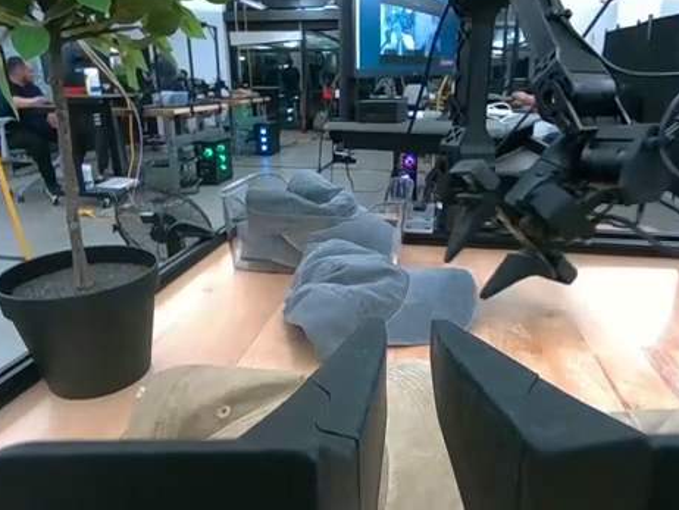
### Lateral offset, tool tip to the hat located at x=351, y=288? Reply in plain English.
It's 1.7 centimeters left.

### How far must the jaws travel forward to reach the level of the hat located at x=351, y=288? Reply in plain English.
It's 32.0 centimeters.

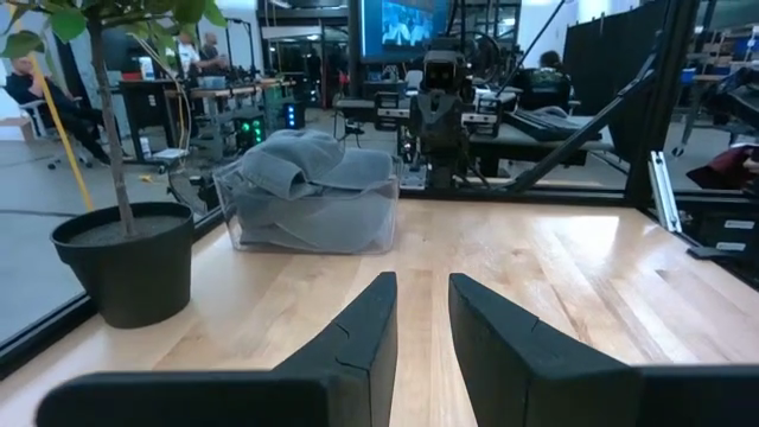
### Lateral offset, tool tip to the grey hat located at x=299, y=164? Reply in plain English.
It's 12.0 centimeters left.

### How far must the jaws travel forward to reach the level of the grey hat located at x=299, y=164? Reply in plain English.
It's 39.7 centimeters.

